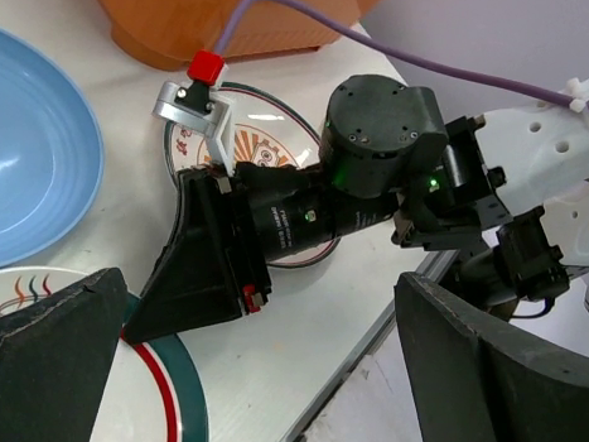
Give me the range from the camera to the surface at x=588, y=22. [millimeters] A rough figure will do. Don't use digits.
Six hundred sixty-nine millimetres.
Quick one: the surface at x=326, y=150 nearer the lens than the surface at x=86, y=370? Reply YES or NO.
NO.
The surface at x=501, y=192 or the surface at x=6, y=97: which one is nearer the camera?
The surface at x=501, y=192.
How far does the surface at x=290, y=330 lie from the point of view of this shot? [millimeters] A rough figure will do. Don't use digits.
Four hundred twenty-nine millimetres.
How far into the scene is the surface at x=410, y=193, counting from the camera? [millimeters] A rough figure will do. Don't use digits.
Three hundred twenty millimetres.
